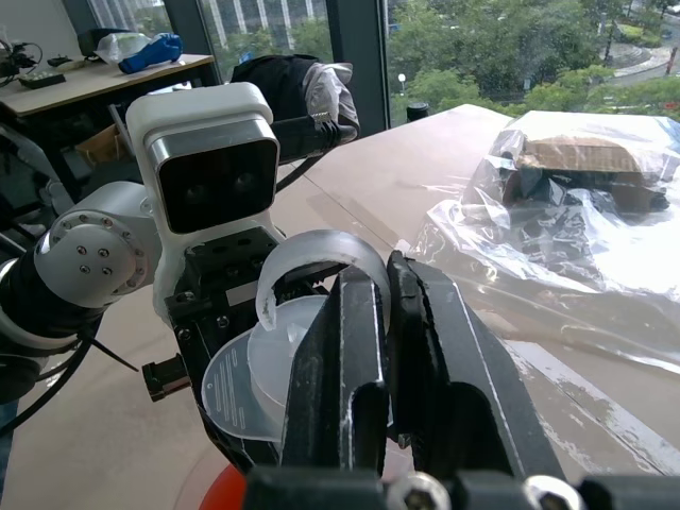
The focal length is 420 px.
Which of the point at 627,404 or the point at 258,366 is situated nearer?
the point at 258,366

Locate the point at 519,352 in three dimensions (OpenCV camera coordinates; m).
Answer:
(0.134, 0.068, 0.303)

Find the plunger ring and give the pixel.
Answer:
(318, 259)

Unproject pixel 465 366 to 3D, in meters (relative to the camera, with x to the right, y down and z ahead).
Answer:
(0.020, 0.016, 0.063)

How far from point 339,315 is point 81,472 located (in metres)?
0.323

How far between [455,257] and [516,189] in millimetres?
90

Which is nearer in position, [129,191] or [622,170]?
[129,191]

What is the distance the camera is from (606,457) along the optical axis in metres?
0.238

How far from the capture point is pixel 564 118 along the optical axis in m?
0.429

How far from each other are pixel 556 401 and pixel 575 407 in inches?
0.43

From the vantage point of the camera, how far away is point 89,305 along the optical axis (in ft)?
0.805

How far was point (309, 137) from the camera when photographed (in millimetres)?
168

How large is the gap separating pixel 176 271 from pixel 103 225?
78mm

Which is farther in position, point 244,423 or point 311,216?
point 311,216

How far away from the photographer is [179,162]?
0.129 m

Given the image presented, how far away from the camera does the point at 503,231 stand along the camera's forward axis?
0.375 m

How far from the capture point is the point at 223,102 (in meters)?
0.140

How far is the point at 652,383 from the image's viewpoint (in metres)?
0.262
